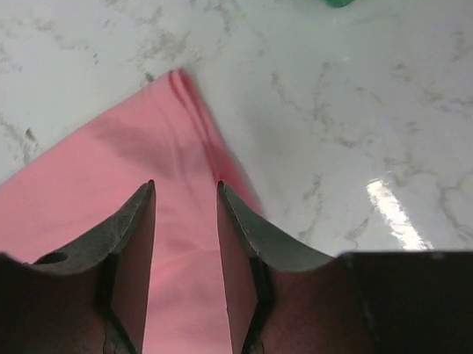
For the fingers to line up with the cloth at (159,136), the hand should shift 2.0 cm to the left.
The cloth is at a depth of 25.1 cm.
